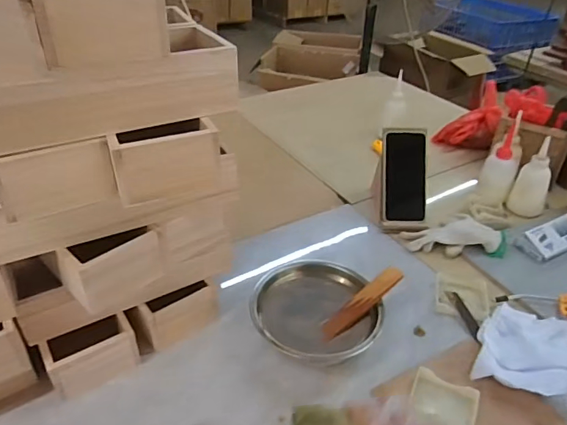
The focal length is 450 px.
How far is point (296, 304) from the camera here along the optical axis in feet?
2.052

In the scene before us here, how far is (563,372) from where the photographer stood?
56.4cm

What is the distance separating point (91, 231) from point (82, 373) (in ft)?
0.595

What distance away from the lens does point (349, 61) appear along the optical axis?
95.40 inches

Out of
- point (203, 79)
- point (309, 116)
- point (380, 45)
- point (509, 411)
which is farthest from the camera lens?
point (380, 45)

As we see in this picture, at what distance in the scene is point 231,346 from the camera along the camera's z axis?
604 millimetres

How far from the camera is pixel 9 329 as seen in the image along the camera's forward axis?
48.6cm

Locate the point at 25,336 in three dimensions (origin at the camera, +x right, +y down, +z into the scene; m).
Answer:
(-0.303, 0.145, 0.535)

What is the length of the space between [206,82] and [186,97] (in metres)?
0.024

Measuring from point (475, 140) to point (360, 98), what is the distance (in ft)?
1.279

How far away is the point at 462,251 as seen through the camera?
31.59 inches

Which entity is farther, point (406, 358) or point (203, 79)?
point (406, 358)

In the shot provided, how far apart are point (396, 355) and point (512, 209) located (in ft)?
1.532

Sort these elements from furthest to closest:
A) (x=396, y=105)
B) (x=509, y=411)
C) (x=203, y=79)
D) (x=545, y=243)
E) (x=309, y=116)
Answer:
(x=309, y=116) > (x=396, y=105) > (x=545, y=243) > (x=509, y=411) > (x=203, y=79)

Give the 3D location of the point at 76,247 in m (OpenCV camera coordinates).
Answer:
(-0.225, 0.038, 0.494)

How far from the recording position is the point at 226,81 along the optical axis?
1.482 ft

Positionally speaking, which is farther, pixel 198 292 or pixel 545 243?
pixel 545 243

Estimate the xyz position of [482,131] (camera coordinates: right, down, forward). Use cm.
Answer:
(48.4, -19.7, 110.7)

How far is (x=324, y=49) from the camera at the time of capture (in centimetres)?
250.2

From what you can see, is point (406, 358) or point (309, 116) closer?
point (406, 358)

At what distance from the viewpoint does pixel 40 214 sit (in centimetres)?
42.8

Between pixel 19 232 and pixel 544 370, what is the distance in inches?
24.71

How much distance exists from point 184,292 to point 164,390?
128 mm
